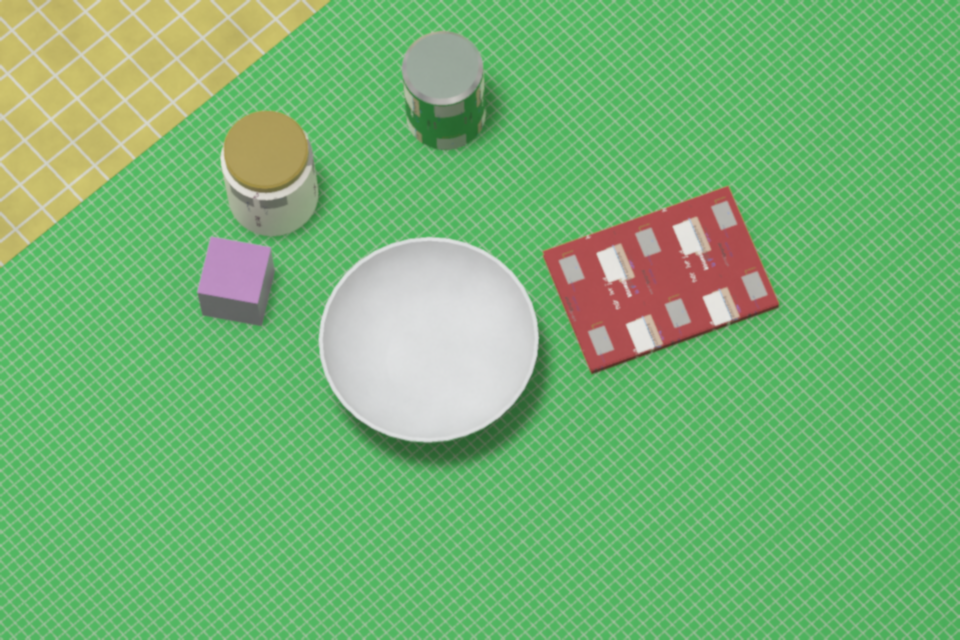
**Question:** Give me the range from the camera to the cube at [236, 281].
**Answer:** About 3.92 m.

**Question:** Is the spot at pixel [757, 286] more than 2 m from where the picture was taken? True or false?
**Answer:** True.

**Question:** How far back from the lens is the jar at [269, 173]?
**Answer:** About 3.90 m.

**Question:** From this vantage point, how far off is the book at [660, 279]?
**Answer:** About 3.97 m.

**Question:** Could you estimate how far the spot at pixel [300, 87] is from the camera?
**Answer:** About 4.06 m.

**Question:** Give the depth of the can at [444, 90] relative to the camera.
**Answer:** About 3.93 m.

**Question:** From where this photo was taken, how far away is the spot at pixel [287, 117]?
**Answer:** About 3.92 m.

